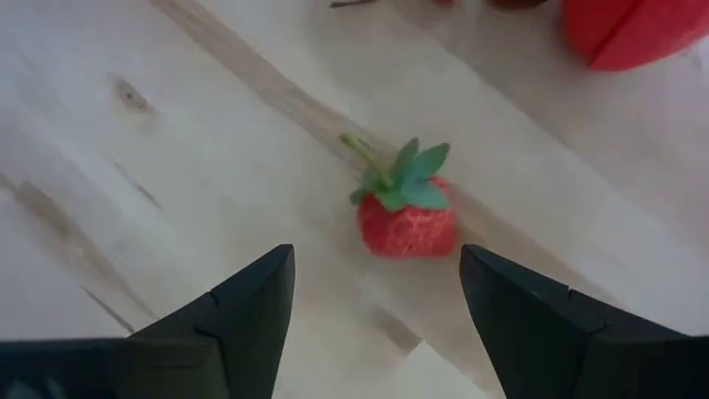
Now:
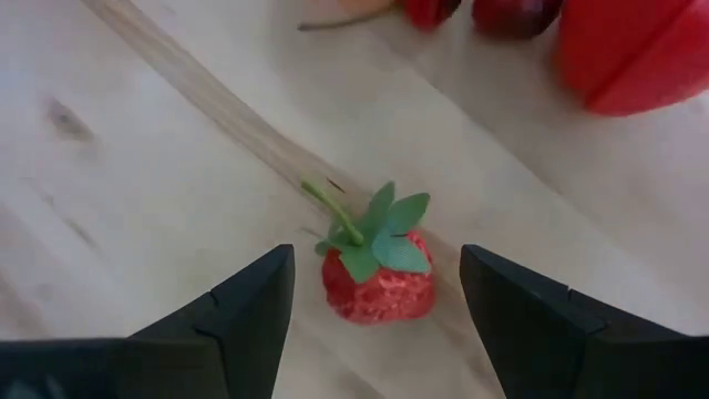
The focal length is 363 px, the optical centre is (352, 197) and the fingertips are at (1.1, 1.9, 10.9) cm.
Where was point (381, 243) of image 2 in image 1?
[408, 187]
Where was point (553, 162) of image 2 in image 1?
[559, 116]
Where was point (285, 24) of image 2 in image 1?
[318, 5]
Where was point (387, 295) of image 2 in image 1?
[414, 229]
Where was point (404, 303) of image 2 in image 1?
[430, 236]
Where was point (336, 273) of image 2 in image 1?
[369, 214]
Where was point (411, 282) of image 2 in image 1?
[435, 217]
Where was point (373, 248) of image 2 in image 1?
[402, 191]
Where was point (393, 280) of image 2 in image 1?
[420, 217]
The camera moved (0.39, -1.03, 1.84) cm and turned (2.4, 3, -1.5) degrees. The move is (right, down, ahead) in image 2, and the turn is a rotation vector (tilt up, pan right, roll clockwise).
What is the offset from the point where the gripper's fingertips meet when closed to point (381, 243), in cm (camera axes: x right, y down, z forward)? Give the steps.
Same point in image 1: (408, 187)
Lens distortion: small
Without the rotation = (408, 187) rotated by (-2.4, -3, 1.5) degrees = (389, 203)
Shift in y = 203 - 243 = -40 px
Pixels from centre = 203 - 197 = 6 px
Depth = (focal length · move down - pixels from centre · move ahead) / shift = (363 · (-1.03) - 6 · 1.84) / (-40) = (-373.89 - 11.04) / (-40) = -384.93 / (-40) = 9.6 cm
Right of the camera = (x - centre x) · depth / focal length = (381 - 352) · 9.6 / 363 = 0.8 cm
Down from the camera = (y - centre y) · depth / focal length = (243 - 197) · 9.6 / 363 = 1.2 cm
From the fingertips = (right, down, depth) - fingertips = (0.8, 1.2, 9.6) - (1.1, 1.9, 10.9) = (-0.3, -0.7, -1.3) cm
Between the fingers? maybe
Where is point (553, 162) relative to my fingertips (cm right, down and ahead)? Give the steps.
Same point in image 1: (559, 116)
Lens distortion: small
Without the rotation = (559, 116) rotated by (-2.4, -3, 1.5) degrees = (535, 139)
Shift in y = 139 - 162 = -23 px
Pixels from centre = 139 - 197 = -58 px
Depth = (focal length · move down - pixels from centre · move ahead) / shift = (363 · (-1.03) - (-58) · 1.84) / (-23) = (-373.89 - (-106.72)) / (-23) = -267.17 / (-23) = 11.6 cm
Right of the camera = (x - centre x) · depth / focal length = (553 - 352) · 11.6 / 363 = 6.4 cm
Down from the camera = (y - centre y) · depth / focal length = (162 - 197) · 11.6 / 363 = -1.1 cm
From the fingertips = (right, down, depth) - fingertips = (6.4, -1.1, 11.6) - (1.1, 1.9, 10.9) = (5.3, -3.0, 0.7) cm
Between the fingers? no
